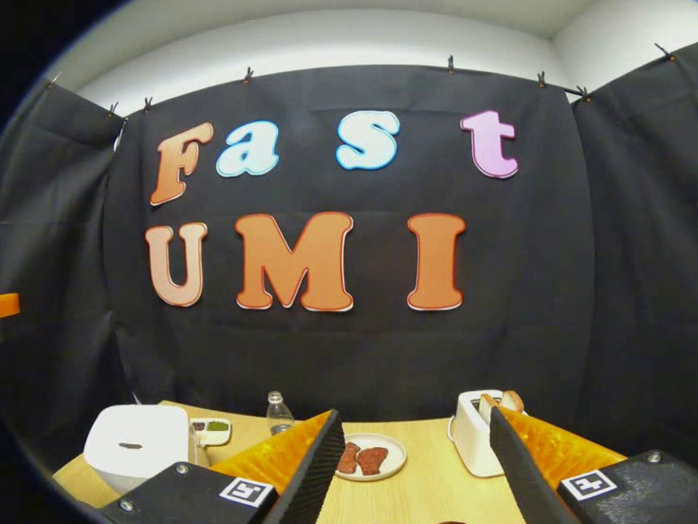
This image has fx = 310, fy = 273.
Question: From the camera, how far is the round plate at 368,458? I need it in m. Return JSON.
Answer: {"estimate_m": 0.556}

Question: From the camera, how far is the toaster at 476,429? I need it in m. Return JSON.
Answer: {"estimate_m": 0.456}

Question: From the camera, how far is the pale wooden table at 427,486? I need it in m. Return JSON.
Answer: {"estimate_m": 0.436}

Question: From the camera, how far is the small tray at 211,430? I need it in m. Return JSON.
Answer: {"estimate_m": 0.681}

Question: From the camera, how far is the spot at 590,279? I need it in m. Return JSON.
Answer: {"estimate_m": 0.771}

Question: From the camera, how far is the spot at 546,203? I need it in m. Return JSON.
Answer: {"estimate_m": 0.804}

